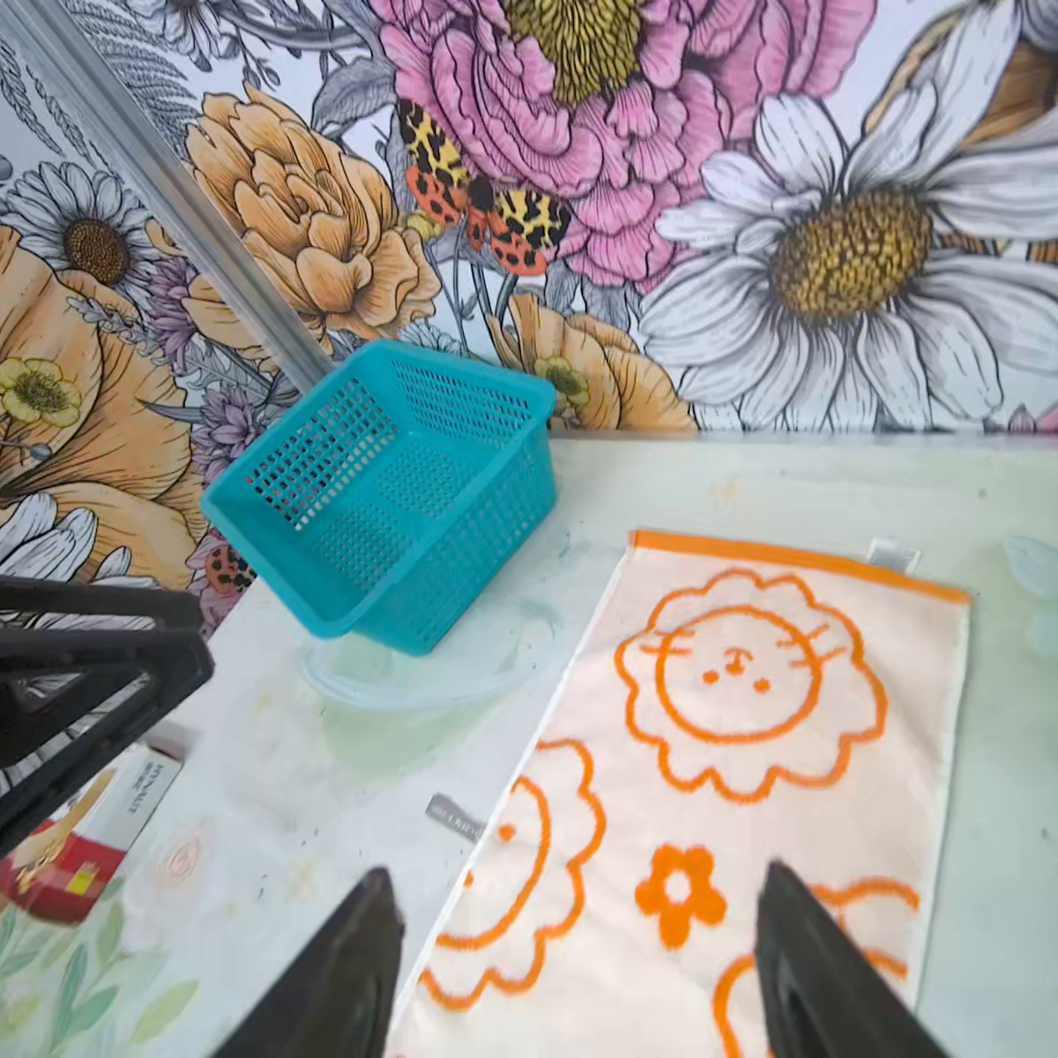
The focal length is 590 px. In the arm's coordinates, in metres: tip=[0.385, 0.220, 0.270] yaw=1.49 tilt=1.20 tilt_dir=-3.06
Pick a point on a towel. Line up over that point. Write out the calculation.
Towel: at (749, 721)
Spot straight below the gripper: (783, 1026)
Error right in the picture ≈ 0.011 m (as if seen from straight overhead; perspective puts the point's pixel left of the landing spot)
Error up in the picture ≈ 0.144 m
Picture right, in the arm's axes = (cos(yaw), sin(yaw)) = (cos(1.49), sin(1.49)) = (0.081, 0.997)
Picture up, in the arm's axes = (-sin(yaw), cos(yaw)) = (-0.997, 0.081)
Move = error right · picture right + error up · picture up = 0.011 · (0.081, 0.997) + 0.144 · (-0.997, 0.081) = (-0.143, 0.023) m
New position = tip + move = (0.385, 0.220) + (-0.143, 0.023) = (0.242, 0.243) m
Distance to move = √((-0.143)² + 0.023²) = 0.145 m
Lined up already (within 0.02 m)? 0.145 ≥ 0.02, so no
